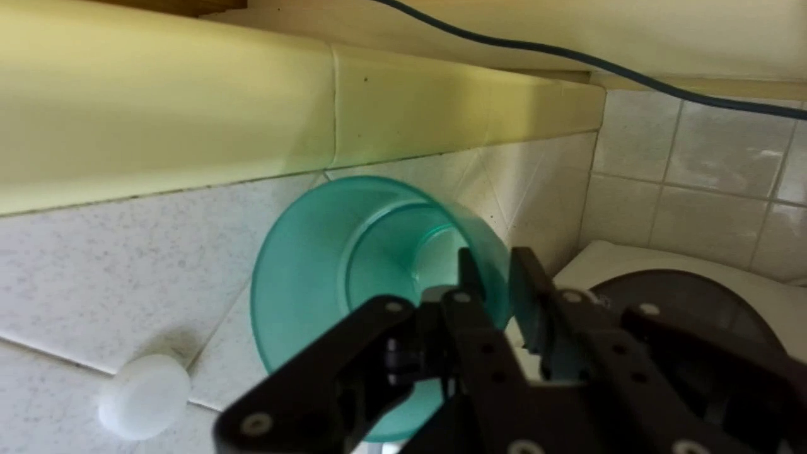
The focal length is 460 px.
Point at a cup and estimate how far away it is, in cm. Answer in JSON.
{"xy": [296, 272], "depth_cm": 19.3}
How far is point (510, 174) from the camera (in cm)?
37.9
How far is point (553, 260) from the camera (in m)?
0.553
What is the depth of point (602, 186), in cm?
59.6
